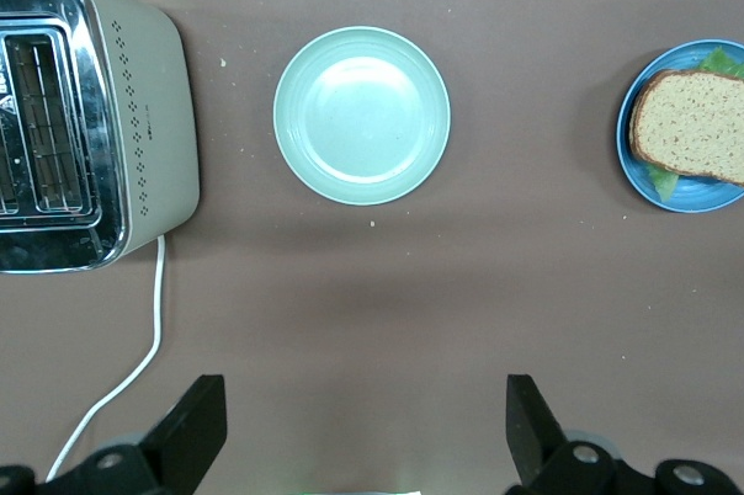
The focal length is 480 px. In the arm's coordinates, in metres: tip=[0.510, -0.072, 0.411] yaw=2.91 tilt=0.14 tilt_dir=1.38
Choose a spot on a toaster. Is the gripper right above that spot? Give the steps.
Toaster: at (100, 177)
Where the gripper would land: (387, 178)
Error right in the image ≈ -0.230 m
Error up in the image ≈ 0.035 m
Image right, in the arm's axes = (cos(yaw), sin(yaw)) = (cos(2.91), sin(2.91)) = (-0.973, 0.230)
Image up, in the arm's axes = (-sin(yaw), cos(yaw)) = (-0.230, -0.973)
Move = error right × image right + error up × image up = -0.230 × (-0.973, 0.230) + 0.035 × (-0.230, -0.973) = (0.216, -0.087) m
Goal = tip + move = (0.510, -0.072) + (0.216, -0.087) = (0.726, -0.159) m
Length of the move = √(0.216² + (-0.087)²) = 0.233 m
Lined up (within 0.02 m)? 0.233 ≥ 0.02, so no
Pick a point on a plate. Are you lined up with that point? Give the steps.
Plate: at (362, 116)
Where the gripper would land: (387, 178)
Error right in the image ≈ -0.027 m
Error up in the image ≈ 0.072 m
Image right, in the arm's axes = (cos(yaw), sin(yaw)) = (cos(2.91), sin(2.91)) = (-0.973, 0.230)
Image up, in the arm's axes = (-sin(yaw), cos(yaw)) = (-0.230, -0.973)
Move = error right × image right + error up × image up = -0.027 × (-0.973, 0.230) + 0.072 × (-0.230, -0.973) = (0.010, -0.076) m
Goal = tip + move = (0.510, -0.072) + (0.010, -0.076) = (0.520, -0.148) m
Length of the move = √(0.010² + (-0.076)²) = 0.077 m
Lined up (within 0.02 m)? 0.077 ≥ 0.02, so no
